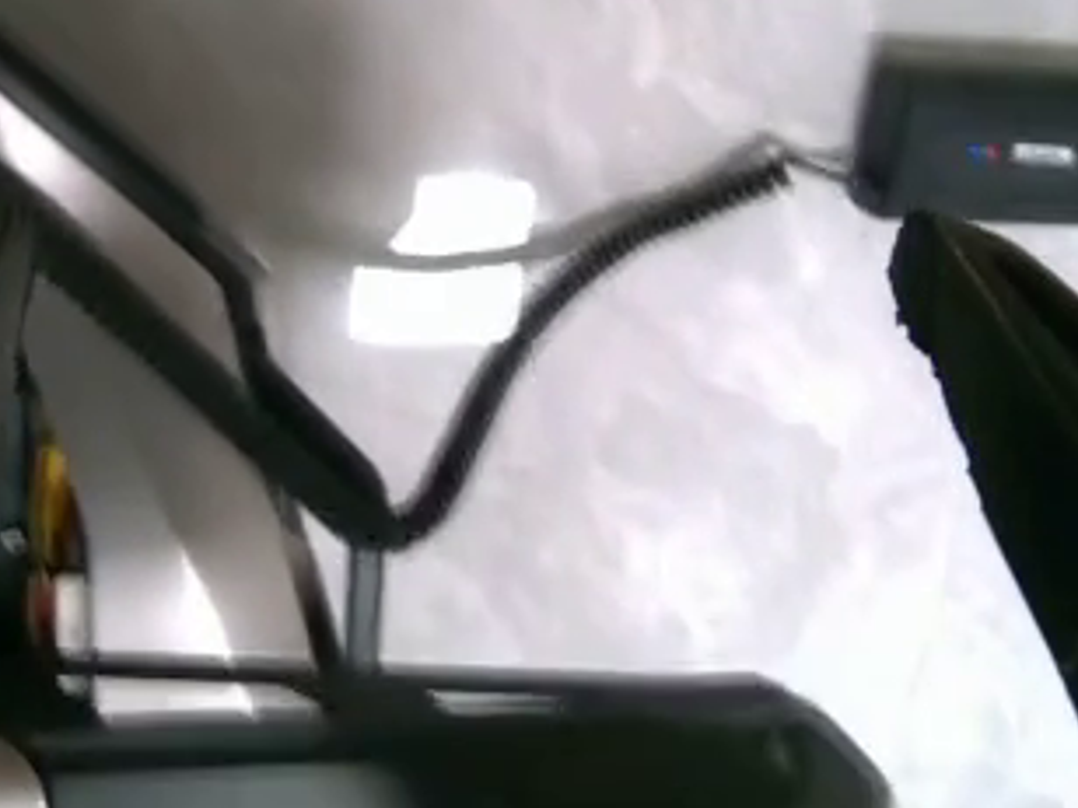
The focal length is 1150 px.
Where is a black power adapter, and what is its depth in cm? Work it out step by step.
Position in the image: (1016, 131)
Edge pixels: (1018, 223), (1029, 45)
Size in pixels = √((1029 - 1018)² + (223 - 45)²) = 178 px
Actual size ≈ 11.6 cm
Depth = focal length × actual size / size in pixels = 1150 × 11.6 / 178 = 74.9 cm
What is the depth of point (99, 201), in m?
0.457
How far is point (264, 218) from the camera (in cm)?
71.9
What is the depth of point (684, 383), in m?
0.790
